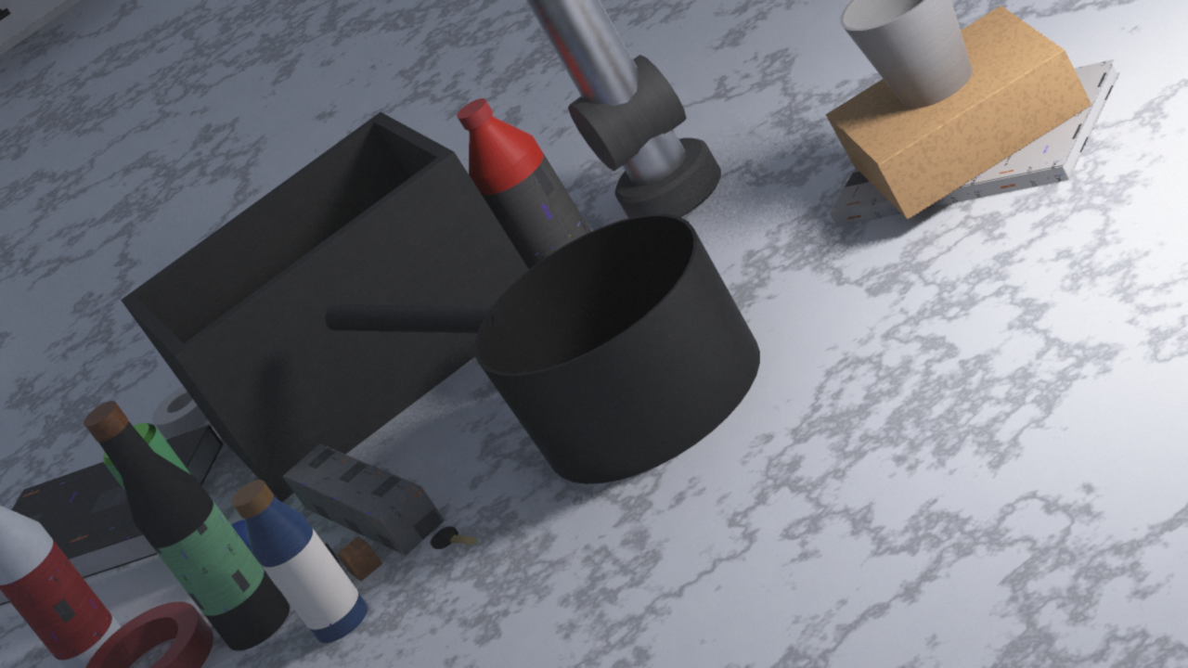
What is the depth value of the bottle near [519, 185]?
Around 2.27 m.
What is the depth value of the box near [966, 122]?
Roughly 2.03 m.
Depth reading at point [314, 361]?
2.23 m or so.
between point [66, 95] and point [570, 260] which is further from camera
I'd go with point [66, 95].
Assess if point [531, 121] is at a larger distance from the camera than the pot near [622, 380]. Reply YES or NO.
YES
If I'm looking through this camera, how far away is point [1082, 105]?
Around 2.05 m.
Can you tell how far point [392, 223] is from the camera?
Estimated at 2.22 m.
